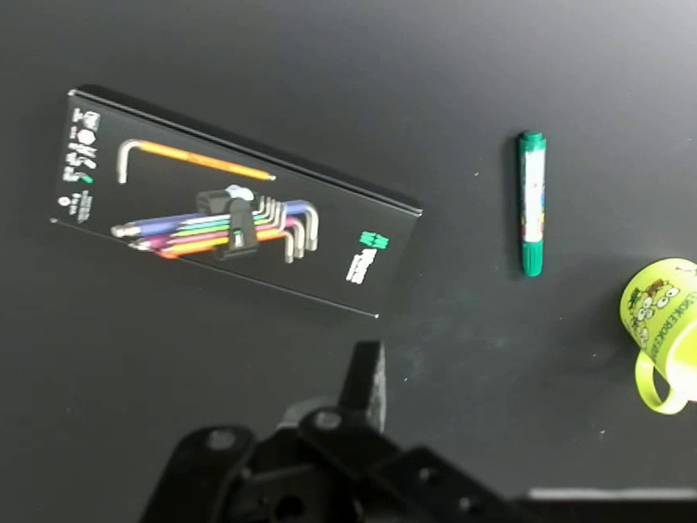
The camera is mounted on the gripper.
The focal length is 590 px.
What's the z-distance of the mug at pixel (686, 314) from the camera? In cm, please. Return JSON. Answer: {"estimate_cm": 45.9}
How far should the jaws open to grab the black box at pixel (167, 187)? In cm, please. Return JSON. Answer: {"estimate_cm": 9.8}
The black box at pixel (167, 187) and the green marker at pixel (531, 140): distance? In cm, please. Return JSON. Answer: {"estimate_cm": 26.4}
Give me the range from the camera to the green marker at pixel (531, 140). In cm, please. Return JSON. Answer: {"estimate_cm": 44.8}
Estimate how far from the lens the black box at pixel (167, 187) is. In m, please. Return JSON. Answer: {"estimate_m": 0.413}
